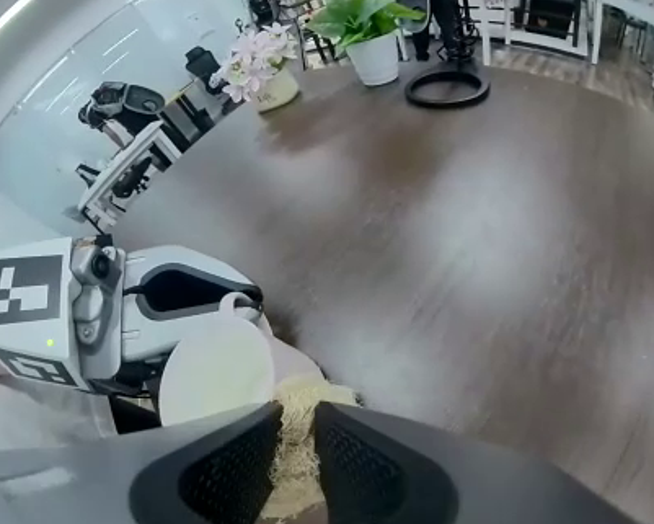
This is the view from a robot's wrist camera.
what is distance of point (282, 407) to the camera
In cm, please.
10.0 centimetres
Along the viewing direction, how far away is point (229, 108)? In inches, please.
136.3 inches
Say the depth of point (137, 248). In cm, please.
44.0 centimetres
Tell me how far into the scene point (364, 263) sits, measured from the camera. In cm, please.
23.5 centimetres
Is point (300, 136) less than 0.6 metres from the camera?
yes
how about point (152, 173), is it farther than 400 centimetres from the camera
no
